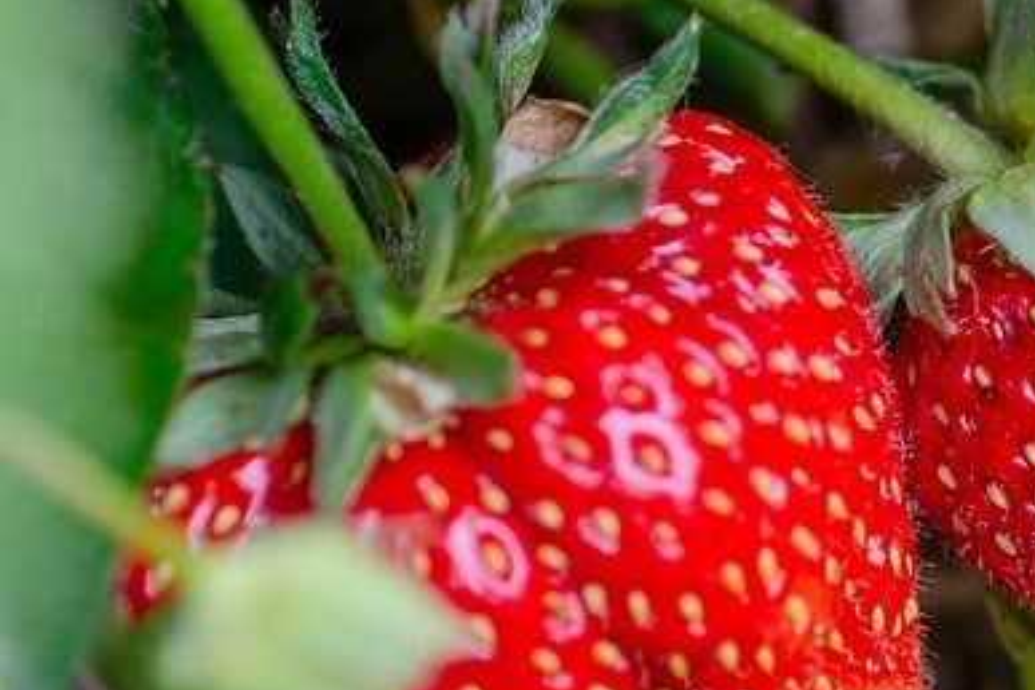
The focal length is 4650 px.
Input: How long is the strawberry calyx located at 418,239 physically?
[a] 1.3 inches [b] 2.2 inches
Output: [a]
